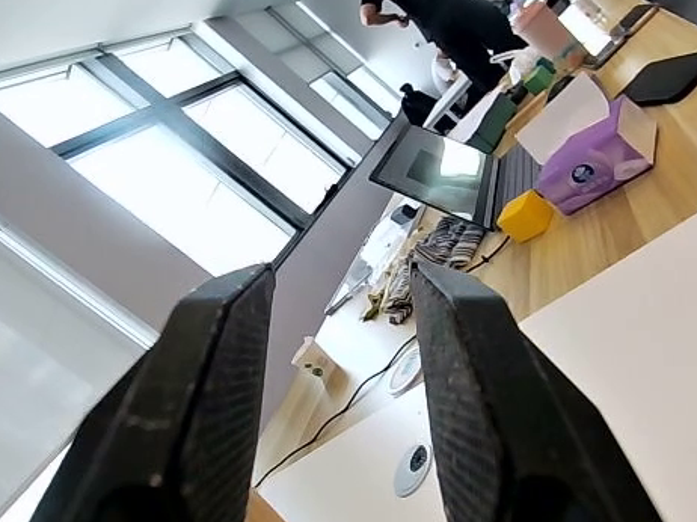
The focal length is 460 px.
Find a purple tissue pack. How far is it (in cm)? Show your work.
Pixel: (607, 154)
Edge pixels: (576, 133), (620, 185)
Span in pixels = √((620 − 576)² + (185 − 133)²) = 68 px
True span ≈ 8.0 cm
Depth = focal length × true span / span in pixels = 460 × 8.0 / 68 = 54.1 cm
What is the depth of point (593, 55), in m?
1.012
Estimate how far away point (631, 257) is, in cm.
40.6
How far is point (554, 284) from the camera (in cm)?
52.4
